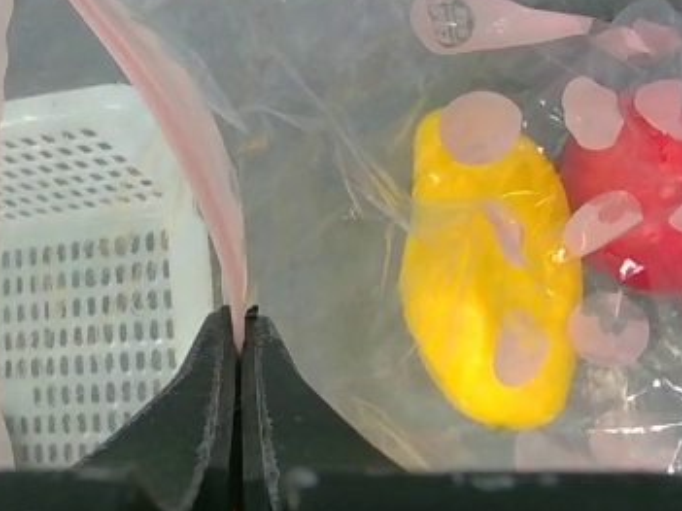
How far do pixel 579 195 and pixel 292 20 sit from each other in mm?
181

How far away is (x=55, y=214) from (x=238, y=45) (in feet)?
0.447

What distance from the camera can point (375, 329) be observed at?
37.2 centimetres

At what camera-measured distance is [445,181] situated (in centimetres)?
29.3

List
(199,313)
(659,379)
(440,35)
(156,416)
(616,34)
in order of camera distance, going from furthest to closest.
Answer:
(440,35) → (616,34) → (659,379) → (199,313) → (156,416)

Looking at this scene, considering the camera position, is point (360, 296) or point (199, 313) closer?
point (199, 313)

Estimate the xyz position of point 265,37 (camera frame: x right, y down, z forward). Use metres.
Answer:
(-0.041, -0.116, 0.399)

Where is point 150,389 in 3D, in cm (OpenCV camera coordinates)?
(-10.1, 7.1, 39.5)

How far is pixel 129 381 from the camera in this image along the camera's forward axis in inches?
15.70

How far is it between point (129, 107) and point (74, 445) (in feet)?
0.660

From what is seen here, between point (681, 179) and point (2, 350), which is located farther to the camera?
point (2, 350)

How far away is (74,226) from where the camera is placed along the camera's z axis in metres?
0.411

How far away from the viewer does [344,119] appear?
15.20 inches

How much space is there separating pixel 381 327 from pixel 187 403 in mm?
278

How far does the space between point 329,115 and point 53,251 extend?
17.4cm

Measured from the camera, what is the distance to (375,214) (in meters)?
0.379

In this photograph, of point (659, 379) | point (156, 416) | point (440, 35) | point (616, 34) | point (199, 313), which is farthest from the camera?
point (440, 35)

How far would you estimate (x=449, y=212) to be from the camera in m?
0.290

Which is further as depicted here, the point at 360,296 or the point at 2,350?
the point at 2,350

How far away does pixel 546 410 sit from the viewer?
279mm

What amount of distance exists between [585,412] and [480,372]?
8.3 cm

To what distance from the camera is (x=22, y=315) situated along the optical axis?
419 millimetres

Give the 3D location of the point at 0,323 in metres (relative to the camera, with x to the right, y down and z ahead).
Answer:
(-0.196, 0.039, 0.418)
